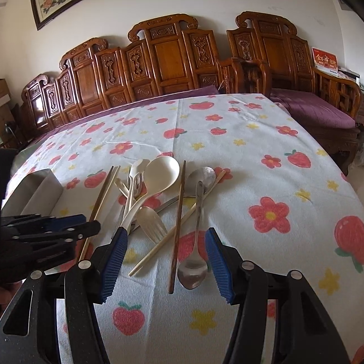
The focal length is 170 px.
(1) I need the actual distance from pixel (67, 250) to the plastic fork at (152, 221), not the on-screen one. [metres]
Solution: approx. 0.102 m
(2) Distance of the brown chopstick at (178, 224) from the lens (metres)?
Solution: approx. 0.195 m
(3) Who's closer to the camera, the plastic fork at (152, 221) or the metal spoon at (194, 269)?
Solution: the metal spoon
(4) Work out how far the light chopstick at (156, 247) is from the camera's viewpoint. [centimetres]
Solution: approx. 18.1 cm
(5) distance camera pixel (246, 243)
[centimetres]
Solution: approx. 17.1 cm
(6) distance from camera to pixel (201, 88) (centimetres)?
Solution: approx. 106.5 cm
